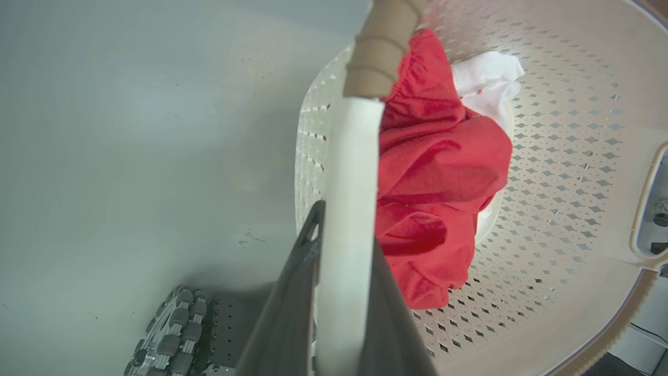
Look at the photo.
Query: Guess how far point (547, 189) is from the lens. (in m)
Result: 0.235 meters.
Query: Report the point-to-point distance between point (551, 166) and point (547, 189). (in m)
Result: 0.022 meters.
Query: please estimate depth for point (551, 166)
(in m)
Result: 0.231 meters.
